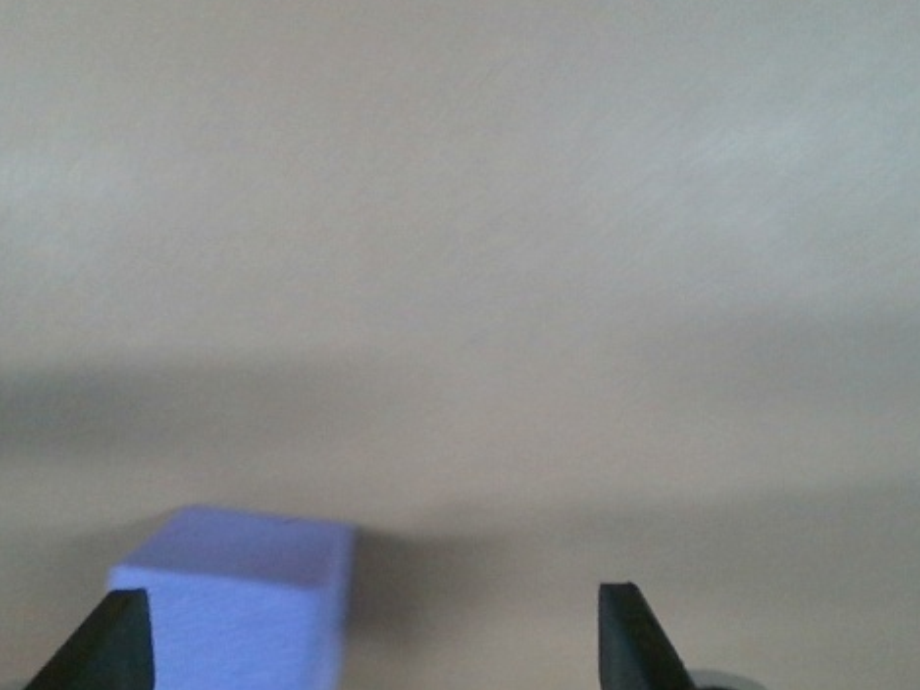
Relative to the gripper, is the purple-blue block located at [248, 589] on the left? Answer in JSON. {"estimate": true}
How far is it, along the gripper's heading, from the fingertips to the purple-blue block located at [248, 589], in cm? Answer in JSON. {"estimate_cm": 3.9}
